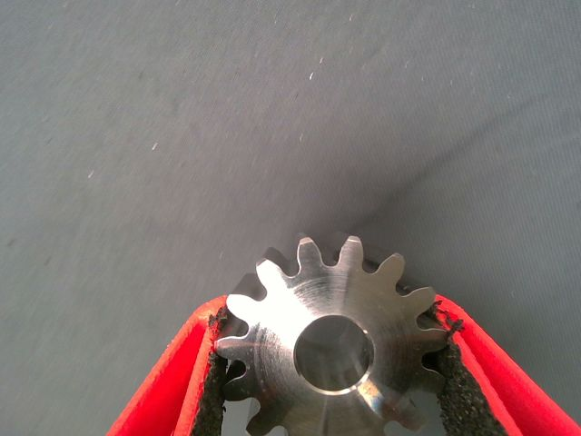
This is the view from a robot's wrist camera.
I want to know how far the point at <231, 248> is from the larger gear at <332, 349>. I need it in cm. They're about 8.4 centimeters apart.
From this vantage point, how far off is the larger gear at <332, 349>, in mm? The larger gear at <332, 349> sits about 75 millimeters away.
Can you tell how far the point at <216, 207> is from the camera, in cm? Looks like 14.7 centimeters.
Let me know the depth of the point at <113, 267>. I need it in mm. Its depth is about 156 millimeters.
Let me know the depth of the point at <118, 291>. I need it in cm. About 15.8 centimeters.
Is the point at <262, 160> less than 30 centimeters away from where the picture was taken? yes
